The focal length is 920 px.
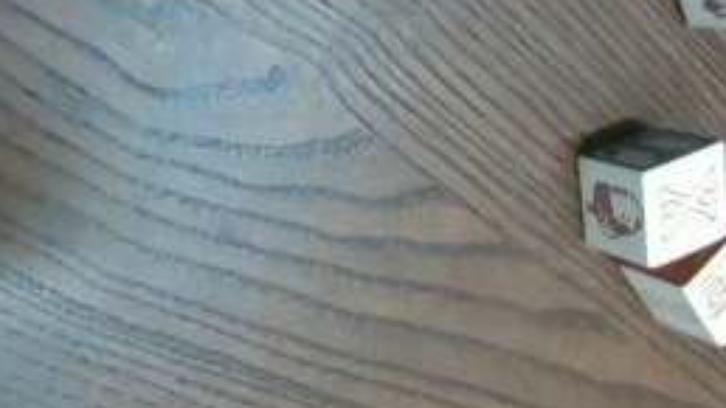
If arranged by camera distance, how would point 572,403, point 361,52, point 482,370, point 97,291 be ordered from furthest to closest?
point 572,403, point 482,370, point 361,52, point 97,291

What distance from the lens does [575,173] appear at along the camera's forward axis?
0.304 metres

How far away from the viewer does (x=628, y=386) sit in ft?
1.106

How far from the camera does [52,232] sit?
0.752ft

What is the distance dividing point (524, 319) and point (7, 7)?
18.7 centimetres

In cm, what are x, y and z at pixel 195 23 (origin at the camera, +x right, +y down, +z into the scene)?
(-4.4, -4.6, 23.7)

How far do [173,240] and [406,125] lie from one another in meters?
0.076

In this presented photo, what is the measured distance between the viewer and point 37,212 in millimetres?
227

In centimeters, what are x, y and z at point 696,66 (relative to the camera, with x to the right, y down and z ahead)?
(10.6, -4.3, 31.7)

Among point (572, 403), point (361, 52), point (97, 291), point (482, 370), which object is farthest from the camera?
point (572, 403)

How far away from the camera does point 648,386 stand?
1.121ft

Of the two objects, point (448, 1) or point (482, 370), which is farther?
point (482, 370)

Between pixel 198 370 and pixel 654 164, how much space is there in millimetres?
145

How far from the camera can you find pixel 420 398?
295 mm

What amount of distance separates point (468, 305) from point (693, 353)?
10.5 cm

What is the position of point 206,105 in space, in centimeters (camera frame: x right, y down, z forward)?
(-4.2, -2.6, 24.2)

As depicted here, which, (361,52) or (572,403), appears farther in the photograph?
(572,403)

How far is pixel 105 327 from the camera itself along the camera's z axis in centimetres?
24.1

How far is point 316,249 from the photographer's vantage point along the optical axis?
266mm

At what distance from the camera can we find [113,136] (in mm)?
232

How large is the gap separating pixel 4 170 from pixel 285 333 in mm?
94

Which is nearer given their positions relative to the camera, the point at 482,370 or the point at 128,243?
the point at 128,243

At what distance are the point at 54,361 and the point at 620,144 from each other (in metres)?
0.185
